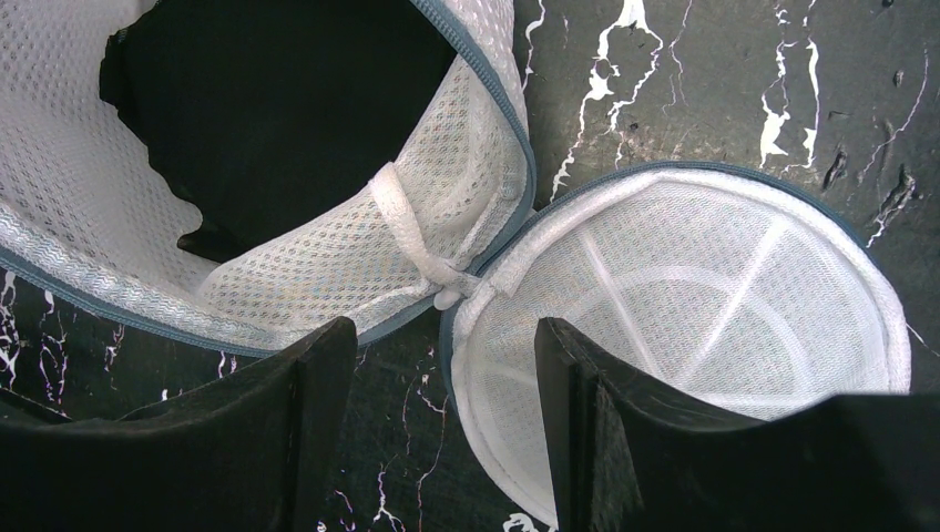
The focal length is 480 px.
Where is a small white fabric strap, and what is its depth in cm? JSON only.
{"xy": [436, 268], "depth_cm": 15.7}
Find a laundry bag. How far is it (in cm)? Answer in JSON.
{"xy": [95, 221], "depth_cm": 14.3}
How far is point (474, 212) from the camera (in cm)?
15.3
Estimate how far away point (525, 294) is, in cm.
17.5
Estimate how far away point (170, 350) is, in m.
0.264
